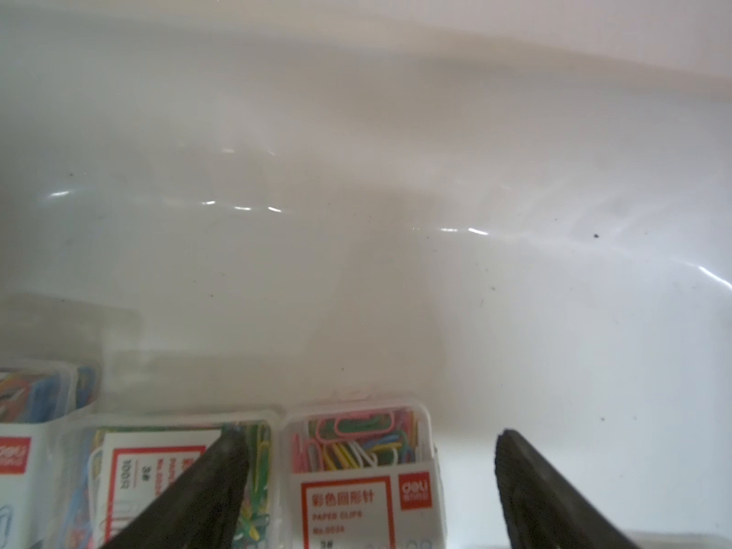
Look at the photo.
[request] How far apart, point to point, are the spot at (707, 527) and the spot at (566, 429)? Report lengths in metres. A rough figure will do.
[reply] 0.07 m
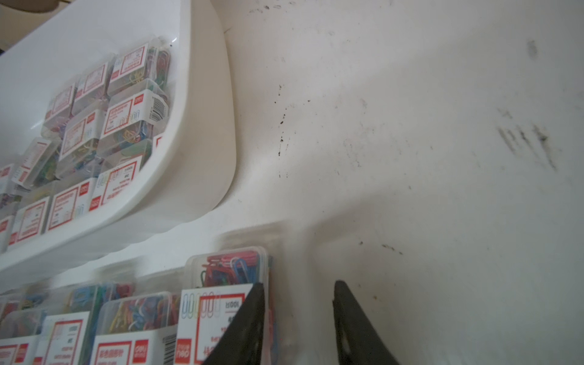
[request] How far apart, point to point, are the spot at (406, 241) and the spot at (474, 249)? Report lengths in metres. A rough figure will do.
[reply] 0.03 m
